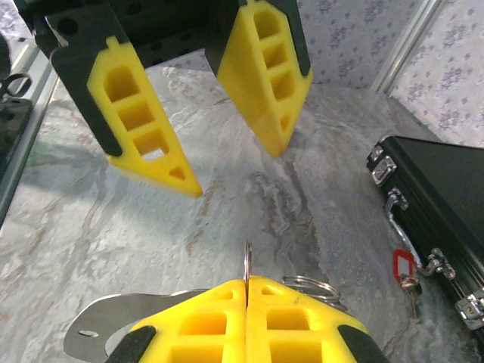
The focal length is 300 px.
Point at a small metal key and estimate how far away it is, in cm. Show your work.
Position in the image: (411, 285)
Opposite edges: (408, 276), (419, 314)
Size in the image = √((419 − 408)² + (314 − 276)²) = 40 px
Physical size ≈ 4.0 cm
Depth = focal length × physical size ÷ size in the image = 300 × 4.0 ÷ 40 = 30.0 cm
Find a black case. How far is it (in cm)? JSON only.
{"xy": [429, 181], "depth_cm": 36.2}
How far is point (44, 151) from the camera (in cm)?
34.5
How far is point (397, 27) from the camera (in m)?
0.68
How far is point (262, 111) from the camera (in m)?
0.13
